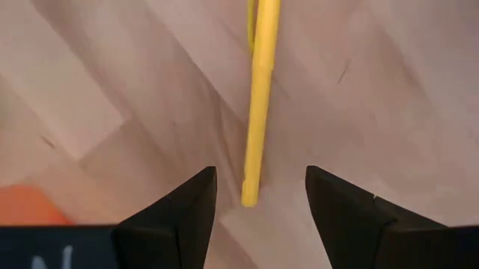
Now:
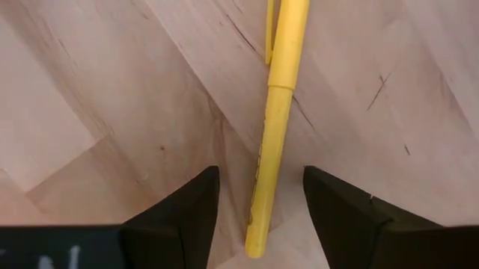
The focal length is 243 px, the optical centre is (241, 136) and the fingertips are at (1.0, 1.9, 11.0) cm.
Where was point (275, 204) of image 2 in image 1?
[263, 161]
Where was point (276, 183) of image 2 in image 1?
[263, 142]
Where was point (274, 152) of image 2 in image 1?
[259, 117]
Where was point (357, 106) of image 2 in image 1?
[328, 83]
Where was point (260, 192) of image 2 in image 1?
[250, 151]
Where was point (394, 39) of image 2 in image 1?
[356, 30]
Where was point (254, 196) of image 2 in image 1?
[246, 155]
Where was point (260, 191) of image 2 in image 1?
[250, 150]
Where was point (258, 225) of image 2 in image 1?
[250, 179]
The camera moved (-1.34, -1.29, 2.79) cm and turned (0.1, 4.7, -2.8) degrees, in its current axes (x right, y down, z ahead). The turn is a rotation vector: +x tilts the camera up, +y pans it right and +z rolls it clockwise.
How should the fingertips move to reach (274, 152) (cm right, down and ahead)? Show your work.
Match in image 1: (259, 117)
Lens distortion: small
With the camera's turn undone = (259, 117) rotated by (-0.1, -4.7, 2.8) degrees = (240, 118)
Shift in x = 240 - 274 = -34 px
Pixels from centre = 240 - 241 = -1 px
Depth = (focal length · move right - pixels from centre · move ahead) / shift = (243 · (-1.34) - (-1) · 2.79) / (-34) = (-325.62 - (-2.79)) / (-34) = -322.83 / (-34) = 9.5 cm
Right of the camera = (x - centre x) · depth / focal length = (274 - 241) · 9.5 / 243 = 1.3 cm
Down from the camera = (y - centre y) · depth / focal length = (152 - 136) · 9.5 / 243 = 0.6 cm
From the fingertips = (right, down, depth) - fingertips = (1.3, 0.6, 9.5) - (1.0, 1.9, 11.0) = (0.3, -1.3, -1.5) cm
Between the fingers? maybe
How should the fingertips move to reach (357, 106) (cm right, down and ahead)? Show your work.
Match in image 1: (328, 83)
Lens distortion: small
With the camera's turn undone = (328, 83) rotated by (-0.1, -4.7, 2.8) degrees = (308, 89)
Shift in x = 308 - 357 = -49 px
Pixels from centre = 308 - 241 = 67 px
Depth = (focal length · move right - pixels from centre · move ahead) / shift = (243 · (-1.34) - 67 · 2.79) / (-49) = (-325.62 - 186.93) / (-49) = -512.55 / (-49) = 10.5 cm
Right of the camera = (x - centre x) · depth / focal length = (357 - 241) · 10.5 / 243 = 5.0 cm
Down from the camera = (y - centre y) · depth / focal length = (106 - 136) · 10.5 / 243 = -1.3 cm
From the fingertips = (right, down, depth) - fingertips = (5.0, -1.3, 10.5) - (1.0, 1.9, 11.0) = (4.0, -3.2, -0.5) cm
Between the fingers? no
